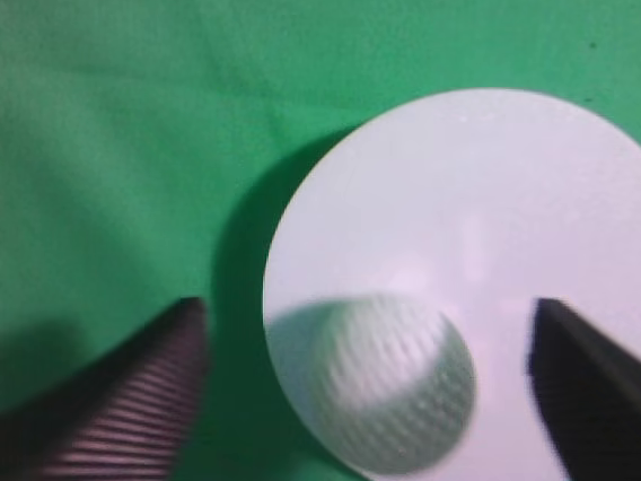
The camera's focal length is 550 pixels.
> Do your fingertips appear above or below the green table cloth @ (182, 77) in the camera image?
Below
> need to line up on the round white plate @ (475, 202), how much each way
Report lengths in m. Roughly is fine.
0.03 m to the right and 0.01 m up
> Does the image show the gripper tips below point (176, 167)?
Yes
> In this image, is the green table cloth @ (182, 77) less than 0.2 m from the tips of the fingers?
Yes
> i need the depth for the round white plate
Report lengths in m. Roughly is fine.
0.16 m
